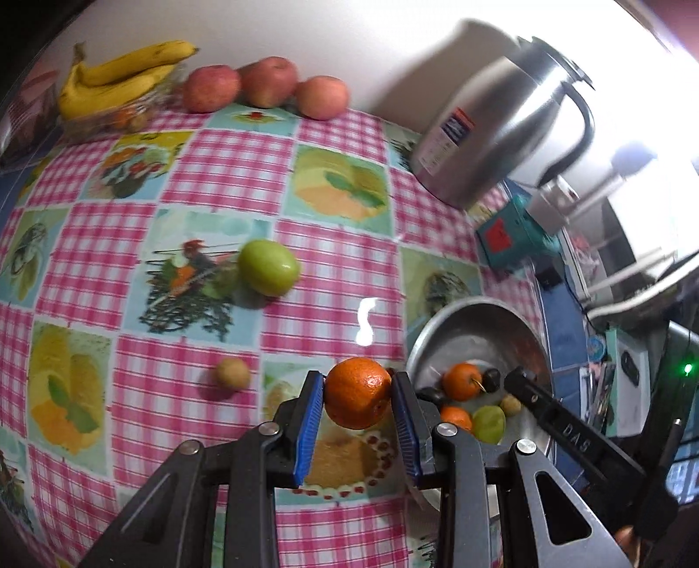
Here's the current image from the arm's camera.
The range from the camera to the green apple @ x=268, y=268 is 177 mm.
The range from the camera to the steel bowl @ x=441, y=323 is 218 mm.
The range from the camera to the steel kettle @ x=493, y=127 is 215 mm.
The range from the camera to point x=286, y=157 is 252 mm.
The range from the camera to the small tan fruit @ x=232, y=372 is 157 mm.
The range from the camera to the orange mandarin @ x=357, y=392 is 110 mm.
